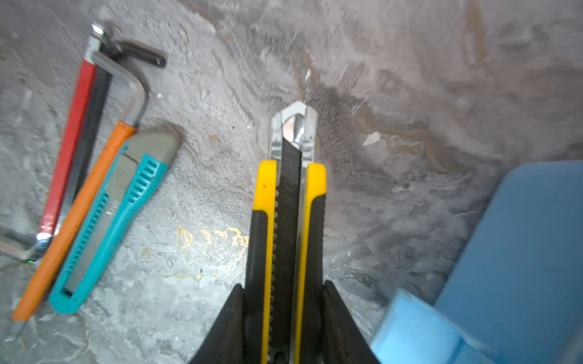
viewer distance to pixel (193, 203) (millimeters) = 151
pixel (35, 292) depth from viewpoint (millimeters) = 138
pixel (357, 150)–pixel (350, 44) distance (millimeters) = 70
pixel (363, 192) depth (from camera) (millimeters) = 151
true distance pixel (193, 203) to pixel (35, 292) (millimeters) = 131
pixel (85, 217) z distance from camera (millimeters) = 140
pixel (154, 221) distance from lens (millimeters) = 151
